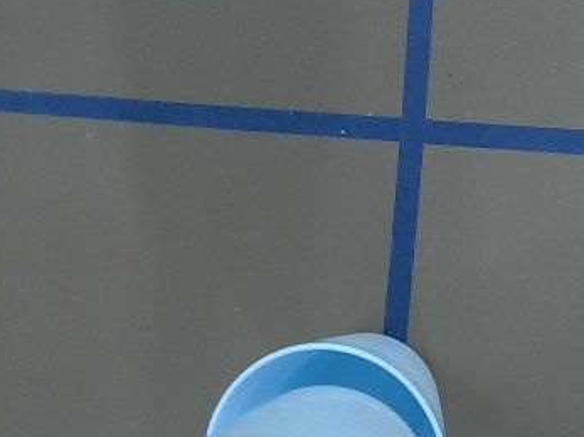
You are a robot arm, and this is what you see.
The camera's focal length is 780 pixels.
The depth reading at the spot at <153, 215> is 13.5 in.
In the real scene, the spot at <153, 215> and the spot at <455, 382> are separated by 5.7 in, point to point.
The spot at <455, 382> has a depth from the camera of 12.2 in.
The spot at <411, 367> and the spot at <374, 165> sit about 3.3 in from each other.
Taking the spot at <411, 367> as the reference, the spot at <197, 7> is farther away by 1.9 in.
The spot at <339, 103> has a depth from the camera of 12.6 in.
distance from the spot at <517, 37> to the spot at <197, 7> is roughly 5.3 in
